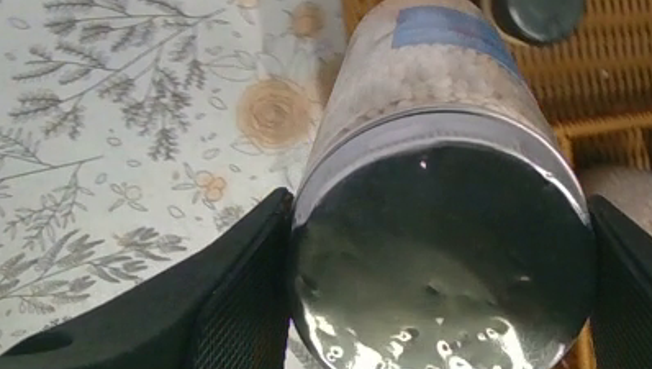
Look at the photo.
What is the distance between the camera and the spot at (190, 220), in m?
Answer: About 0.407 m from the camera.
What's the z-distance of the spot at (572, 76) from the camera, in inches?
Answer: It's 15.9 in away.
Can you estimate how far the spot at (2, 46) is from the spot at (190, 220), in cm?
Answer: roughly 13.1 cm
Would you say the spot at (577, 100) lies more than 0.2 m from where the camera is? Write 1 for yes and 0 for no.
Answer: 1
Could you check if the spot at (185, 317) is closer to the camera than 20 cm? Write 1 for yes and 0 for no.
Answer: 1
